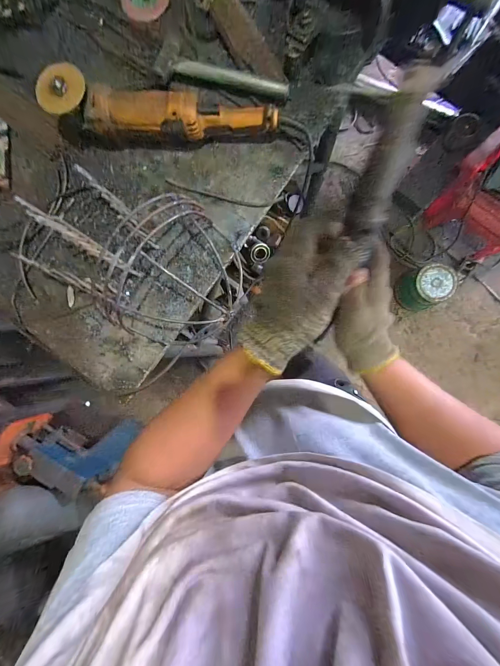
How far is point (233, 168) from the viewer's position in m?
0.477

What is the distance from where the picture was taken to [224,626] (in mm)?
144

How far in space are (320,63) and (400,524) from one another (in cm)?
65.0

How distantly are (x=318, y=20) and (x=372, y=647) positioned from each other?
0.715 m

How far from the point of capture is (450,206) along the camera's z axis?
45.79 inches

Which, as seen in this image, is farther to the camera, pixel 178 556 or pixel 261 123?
pixel 261 123

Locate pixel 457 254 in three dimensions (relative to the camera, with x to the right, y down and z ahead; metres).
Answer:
(0.961, -0.362, 1.220)

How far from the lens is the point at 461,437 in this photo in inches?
11.22

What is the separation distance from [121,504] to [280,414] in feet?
0.612

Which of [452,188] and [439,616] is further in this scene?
[452,188]

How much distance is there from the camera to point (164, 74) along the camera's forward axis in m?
0.472

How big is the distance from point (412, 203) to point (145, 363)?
4.475ft

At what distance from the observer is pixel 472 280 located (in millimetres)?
1225

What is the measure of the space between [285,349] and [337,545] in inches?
5.74

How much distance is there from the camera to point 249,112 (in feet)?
1.403

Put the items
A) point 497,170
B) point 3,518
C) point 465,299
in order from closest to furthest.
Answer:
point 3,518
point 497,170
point 465,299

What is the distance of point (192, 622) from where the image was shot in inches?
5.75

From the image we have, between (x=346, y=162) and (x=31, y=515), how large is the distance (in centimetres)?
202.2

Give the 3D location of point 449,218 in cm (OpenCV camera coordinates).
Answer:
(89.7, -51.4, 118.8)

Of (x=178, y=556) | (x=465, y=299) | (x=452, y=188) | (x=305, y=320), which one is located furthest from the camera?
(x=465, y=299)

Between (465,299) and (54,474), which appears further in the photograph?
(465,299)

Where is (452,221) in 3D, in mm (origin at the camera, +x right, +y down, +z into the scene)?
(909, -500, 1184)

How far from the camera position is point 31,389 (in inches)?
47.25
